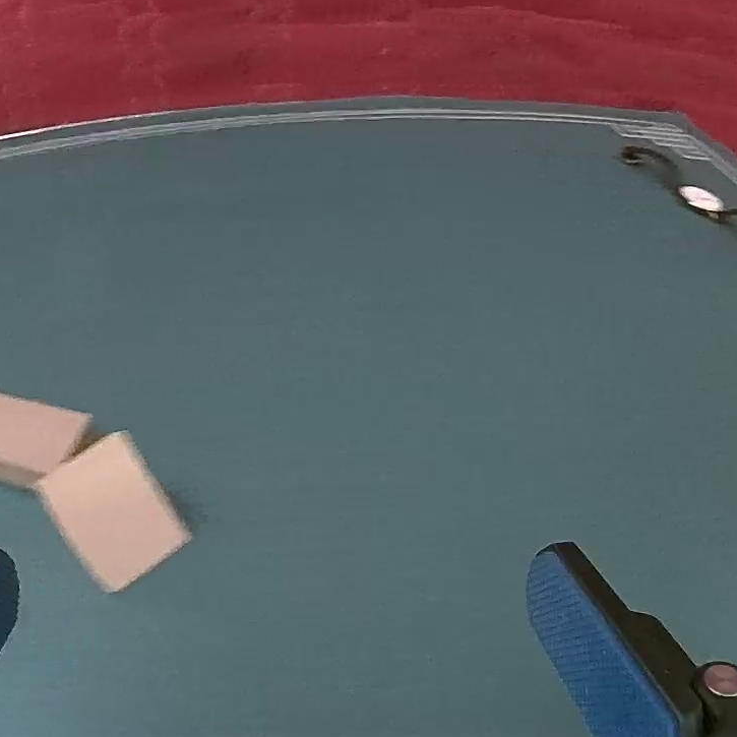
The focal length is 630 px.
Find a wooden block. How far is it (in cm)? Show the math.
Pixel: (112, 511)
Edges: (76, 455), (149, 569)
Apparent size = sqrt((149 - 76)^2 + (569 - 455)^2) = 135 px
Real size: about 3.9 cm
Depth = focal length * real size / apparent size = 630 * 3.9 / 135 = 18.2 cm
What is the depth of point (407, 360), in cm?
23.9
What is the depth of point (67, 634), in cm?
16.0
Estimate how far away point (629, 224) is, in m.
0.32
